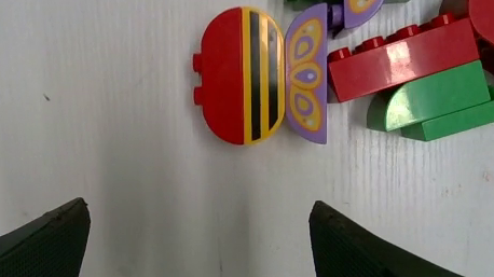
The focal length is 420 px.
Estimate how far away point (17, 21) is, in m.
0.23
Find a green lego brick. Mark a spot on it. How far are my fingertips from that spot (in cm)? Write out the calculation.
Where the fingertips would meet: at (197, 210), depth: about 14.9 cm
Green lego brick: at (448, 92), depth: about 18.7 cm
Ahead = object depth - fingertip depth = 18.7 - 14.9 = 3.8 cm
Right of the fingertips: about 11.0 cm
Down from the fingertips: about -4.8 cm
Total distance = sqrt(ahead^2 + right^2 + down^2) = sqrt(3.8^2 + 11.0^2 + (-4.8)^2) = 12.6 cm
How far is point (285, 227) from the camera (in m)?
0.23
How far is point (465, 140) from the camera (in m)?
0.22
